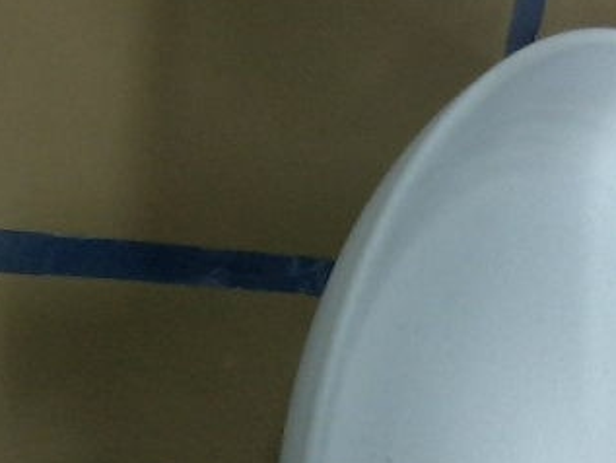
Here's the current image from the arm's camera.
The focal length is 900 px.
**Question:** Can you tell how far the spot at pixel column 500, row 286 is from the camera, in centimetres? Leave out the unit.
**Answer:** 22

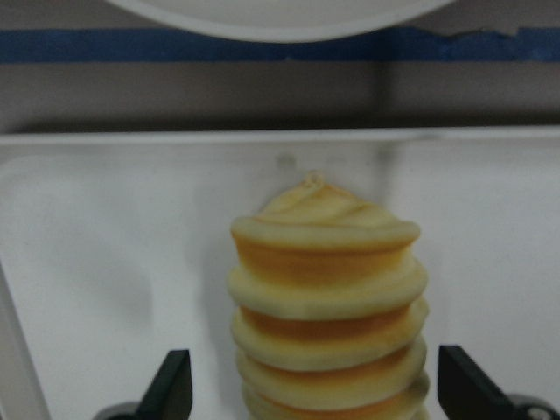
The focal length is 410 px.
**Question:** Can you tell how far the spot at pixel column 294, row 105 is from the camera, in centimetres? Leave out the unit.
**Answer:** 13

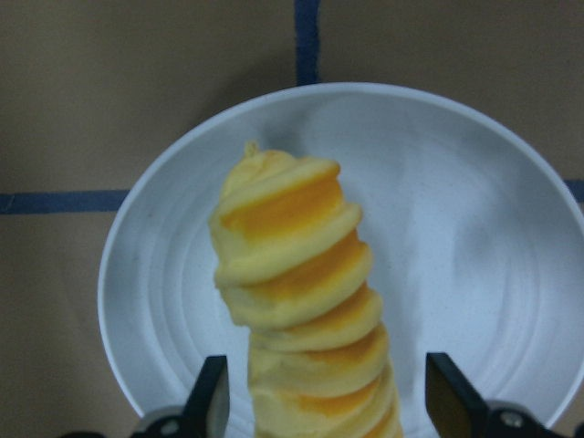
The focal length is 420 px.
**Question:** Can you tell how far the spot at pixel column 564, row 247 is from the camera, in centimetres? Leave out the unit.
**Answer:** 16

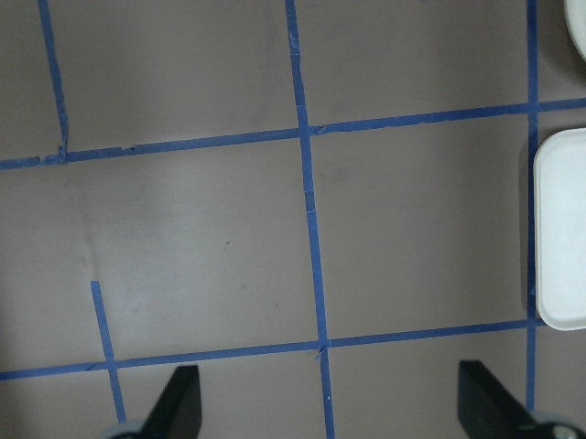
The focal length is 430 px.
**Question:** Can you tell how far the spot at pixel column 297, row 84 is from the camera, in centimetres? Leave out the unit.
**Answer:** 43

